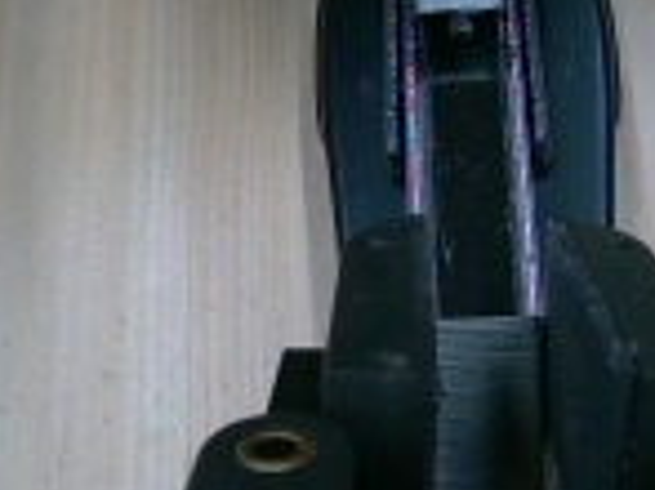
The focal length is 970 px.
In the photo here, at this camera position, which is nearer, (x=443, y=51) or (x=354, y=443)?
(x=354, y=443)

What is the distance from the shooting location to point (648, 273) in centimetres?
8.7

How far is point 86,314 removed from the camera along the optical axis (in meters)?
0.176

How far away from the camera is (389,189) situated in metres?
0.160

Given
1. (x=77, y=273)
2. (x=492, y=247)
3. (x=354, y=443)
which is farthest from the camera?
(x=77, y=273)

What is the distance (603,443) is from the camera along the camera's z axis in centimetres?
7.8

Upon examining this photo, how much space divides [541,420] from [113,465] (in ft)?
0.302

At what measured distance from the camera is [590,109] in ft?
0.503

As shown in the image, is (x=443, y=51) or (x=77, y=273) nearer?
(x=443, y=51)

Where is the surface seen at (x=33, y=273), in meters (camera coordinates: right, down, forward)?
(-0.053, 0.005, 0.181)

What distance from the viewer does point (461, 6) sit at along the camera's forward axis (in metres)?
0.124

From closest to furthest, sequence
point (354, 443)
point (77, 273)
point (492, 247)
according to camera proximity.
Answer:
point (354, 443) → point (492, 247) → point (77, 273)

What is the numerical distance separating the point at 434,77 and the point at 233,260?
61 mm

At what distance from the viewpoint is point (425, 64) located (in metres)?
0.129

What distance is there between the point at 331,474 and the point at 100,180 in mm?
128

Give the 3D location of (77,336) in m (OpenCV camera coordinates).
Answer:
(-0.043, 0.016, 0.175)

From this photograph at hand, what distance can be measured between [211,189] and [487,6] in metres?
0.074

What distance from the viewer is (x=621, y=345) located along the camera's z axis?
0.247 feet

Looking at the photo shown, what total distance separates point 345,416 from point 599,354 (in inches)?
0.85

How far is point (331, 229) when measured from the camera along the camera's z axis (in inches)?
6.86

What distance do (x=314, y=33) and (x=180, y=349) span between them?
0.221 ft

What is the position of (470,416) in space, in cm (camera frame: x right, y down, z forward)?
(1.4, 1.7, 9.4)
